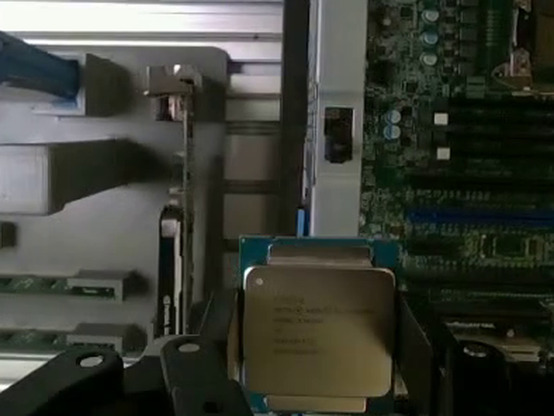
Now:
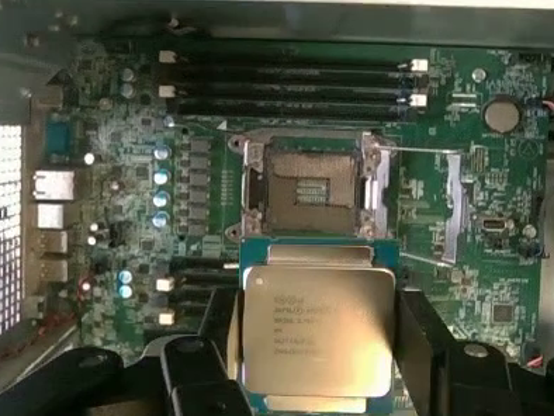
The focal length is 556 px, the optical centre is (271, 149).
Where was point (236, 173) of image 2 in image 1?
[503, 13]
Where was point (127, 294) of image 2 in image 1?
[395, 134]
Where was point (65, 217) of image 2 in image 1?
hidden
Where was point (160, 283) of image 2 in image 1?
[439, 116]
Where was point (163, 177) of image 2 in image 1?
[435, 14]
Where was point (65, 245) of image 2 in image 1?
hidden
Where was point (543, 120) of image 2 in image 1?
out of view
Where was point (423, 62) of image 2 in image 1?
out of view
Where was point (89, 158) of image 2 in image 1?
out of view
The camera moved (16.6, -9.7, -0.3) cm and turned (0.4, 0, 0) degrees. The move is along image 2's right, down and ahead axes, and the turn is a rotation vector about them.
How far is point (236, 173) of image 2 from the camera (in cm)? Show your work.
In image 1: (503, 13)
Lens distortion: small
Corrected for the turn = (503, 13) rotated by (-0.4, 0, 0) degrees = (503, 17)
Disparity in x = 503 − 236 = 267 px
Pixels from centre = 503 − 271 = 232 px
Depth = (focal length × move right − pixels from centre × move ahead) ÷ disparity = (556 × 16.6 − 232 × (-0.3)) ÷ 267 = (9229.6 − (-69.6)) ÷ 267 = 9299.2 ÷ 267 = 34.8 cm
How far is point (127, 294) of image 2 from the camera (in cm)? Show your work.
In image 1: (395, 134)
Lens distortion: small
Corrected for the turn = (395, 134) rotated by (-0.4, 0, 0) degrees = (395, 138)
Disparity in x = 395 − 127 = 268 px
Pixels from centre = 395 − 271 = 124 px
Depth = (focal length × move right − pixels from centre × move ahead) ÷ disparity = (556 × 16.6 − 124 × (-0.3)) ÷ 268 = (9229.6 − (-37.2)) ÷ 268 = 9266.8 ÷ 268 = 34.6 cm
